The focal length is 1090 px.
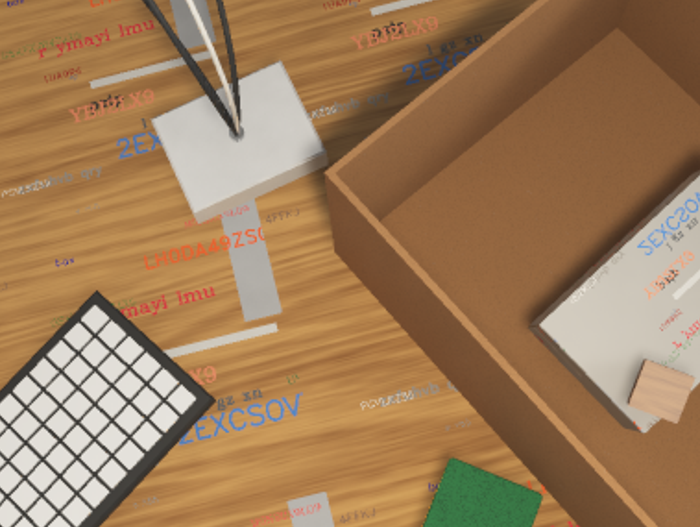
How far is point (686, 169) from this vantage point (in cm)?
87.7

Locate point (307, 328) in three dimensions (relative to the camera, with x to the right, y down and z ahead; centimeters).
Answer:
(-3.3, 5.0, 85.0)

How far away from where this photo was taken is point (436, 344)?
78.2 centimetres

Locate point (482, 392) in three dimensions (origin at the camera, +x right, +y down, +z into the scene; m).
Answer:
(0.092, 0.090, 0.762)

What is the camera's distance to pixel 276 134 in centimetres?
86.7

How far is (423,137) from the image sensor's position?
30.68 inches

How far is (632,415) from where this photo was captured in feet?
2.467

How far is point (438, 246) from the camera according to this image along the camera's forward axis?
0.864 m

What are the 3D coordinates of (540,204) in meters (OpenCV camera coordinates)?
(0.148, -0.046, 0.871)

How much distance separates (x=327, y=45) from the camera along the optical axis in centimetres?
92.0

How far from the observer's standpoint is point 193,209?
2.792 ft

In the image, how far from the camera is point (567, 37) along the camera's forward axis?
83.7 cm

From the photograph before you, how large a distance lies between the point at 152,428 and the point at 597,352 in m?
0.328
